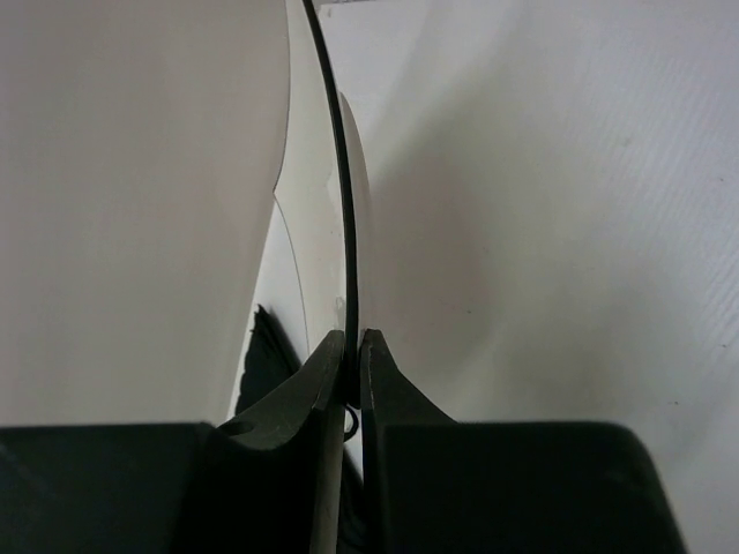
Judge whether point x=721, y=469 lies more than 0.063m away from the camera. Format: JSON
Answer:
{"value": true}
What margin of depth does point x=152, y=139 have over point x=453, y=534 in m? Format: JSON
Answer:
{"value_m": 0.488}
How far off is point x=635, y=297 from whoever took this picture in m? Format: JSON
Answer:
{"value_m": 0.186}
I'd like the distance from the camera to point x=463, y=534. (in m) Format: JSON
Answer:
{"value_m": 0.029}
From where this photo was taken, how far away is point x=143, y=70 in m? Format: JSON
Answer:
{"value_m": 0.484}
